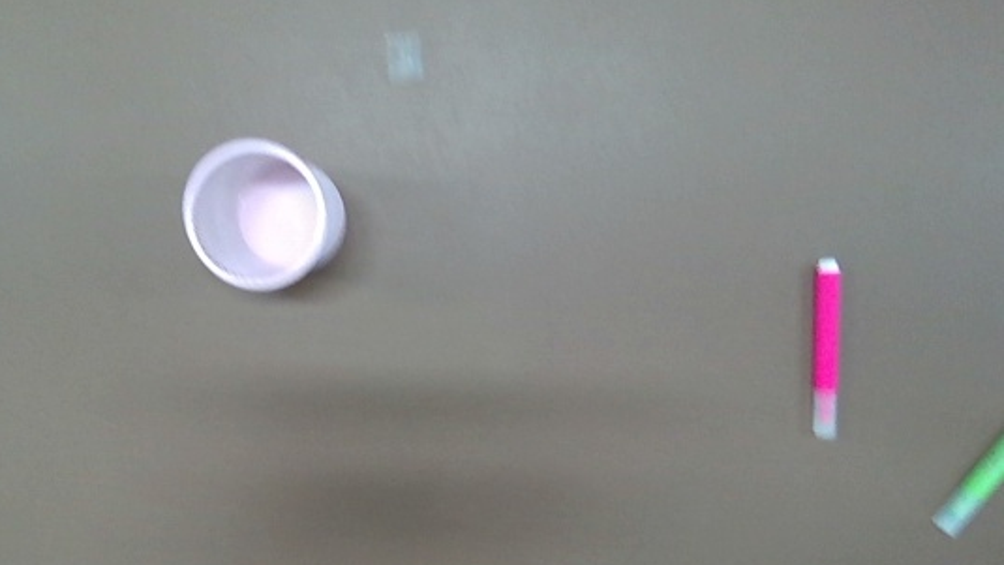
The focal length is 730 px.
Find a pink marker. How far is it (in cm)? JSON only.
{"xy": [826, 312], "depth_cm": 52.6}
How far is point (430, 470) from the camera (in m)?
0.572
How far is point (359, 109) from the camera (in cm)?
51.8
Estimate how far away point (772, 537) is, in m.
0.568
